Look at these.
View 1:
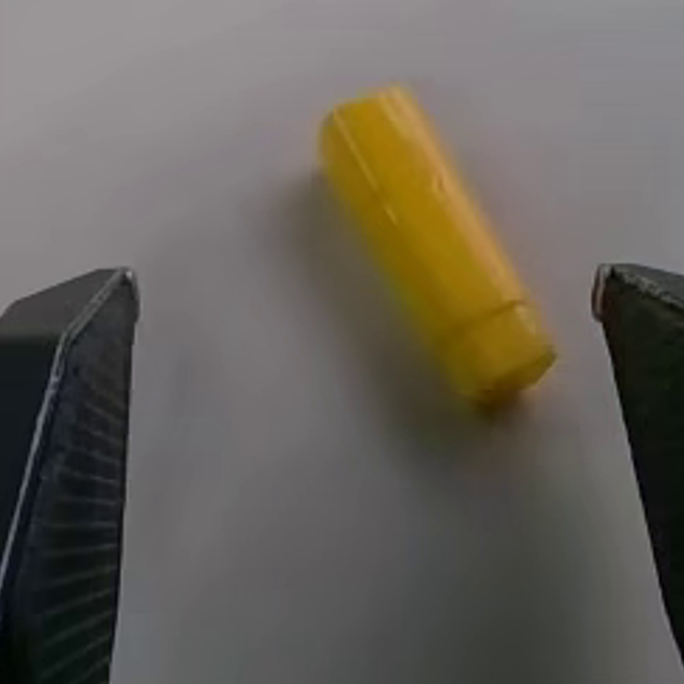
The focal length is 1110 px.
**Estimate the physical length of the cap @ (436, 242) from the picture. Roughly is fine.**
Approx. 4 cm

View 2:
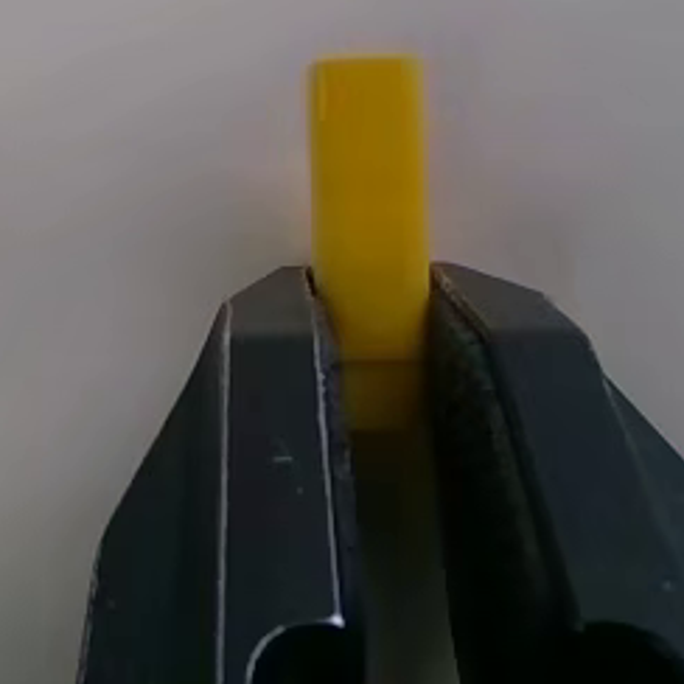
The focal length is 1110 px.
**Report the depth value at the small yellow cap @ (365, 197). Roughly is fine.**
Approx. 9 cm

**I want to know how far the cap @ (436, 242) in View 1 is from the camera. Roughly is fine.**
Approx. 11 cm

